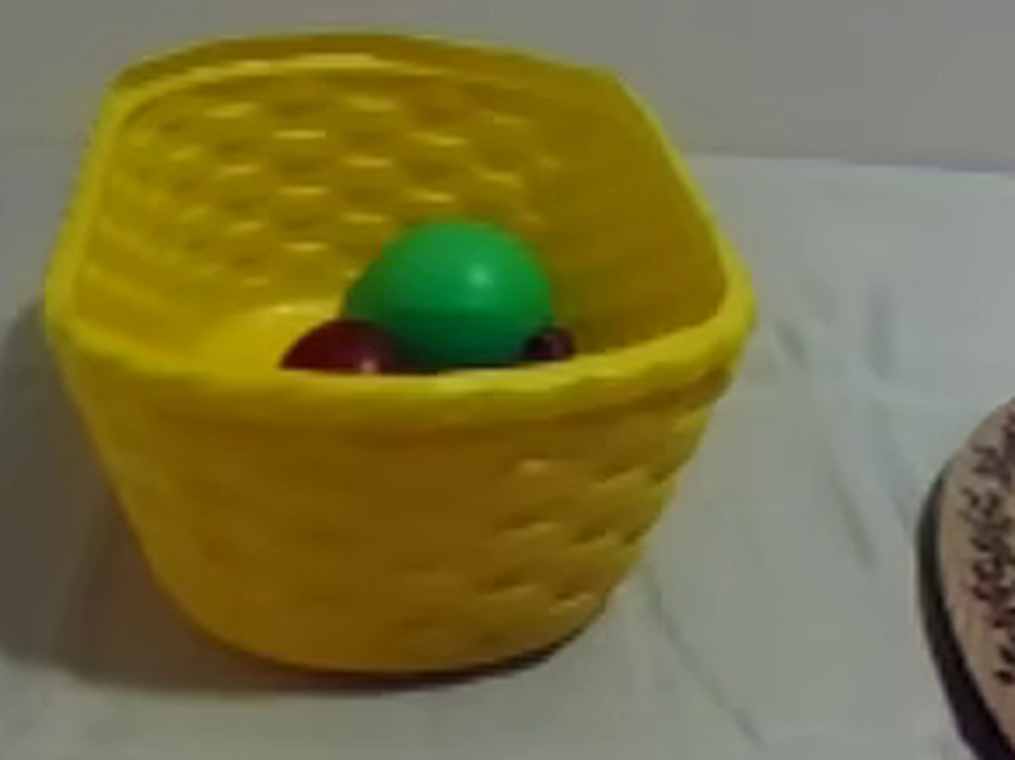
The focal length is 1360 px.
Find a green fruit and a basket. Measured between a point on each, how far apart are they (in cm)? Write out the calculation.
Green fruit: pixel (449, 288), depth ≈ 43.9 cm
Basket: pixel (383, 478), depth ≈ 31.2 cm
Difference across the image ≈ 6.4 cm
Depth difference = 43.9 - 31.2 = 12.7 cm
Straight-line distance = √(difference across the image² + depth difference²) = √(6.4² + 12.7²) = 14.2 cm
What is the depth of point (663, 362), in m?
0.313
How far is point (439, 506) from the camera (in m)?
0.321
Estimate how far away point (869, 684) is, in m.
0.381
